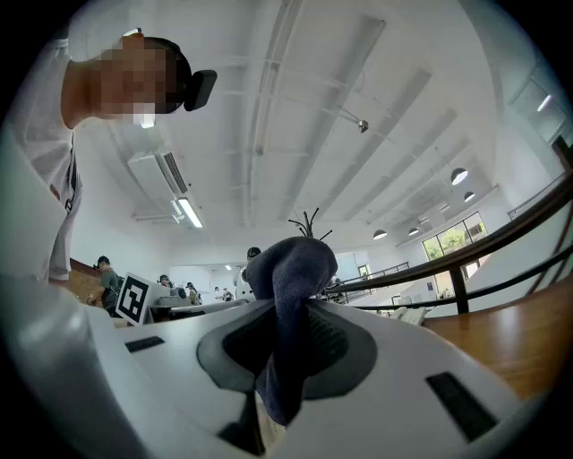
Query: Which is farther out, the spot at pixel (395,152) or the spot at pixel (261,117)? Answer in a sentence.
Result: I'd go with the spot at pixel (395,152).
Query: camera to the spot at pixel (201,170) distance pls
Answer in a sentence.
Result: It's about 3.22 metres away.
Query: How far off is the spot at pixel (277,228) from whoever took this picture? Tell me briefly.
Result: Roughly 6.29 metres from the viewpoint.
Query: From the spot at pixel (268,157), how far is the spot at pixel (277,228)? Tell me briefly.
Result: 3.42 metres
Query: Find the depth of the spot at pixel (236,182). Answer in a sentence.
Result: I'd estimate 3.87 metres.
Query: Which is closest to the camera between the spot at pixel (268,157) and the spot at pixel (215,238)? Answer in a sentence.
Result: The spot at pixel (268,157) is the nearer one.
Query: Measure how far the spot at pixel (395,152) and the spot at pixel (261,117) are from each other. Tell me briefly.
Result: Best guess: 4.43 metres.
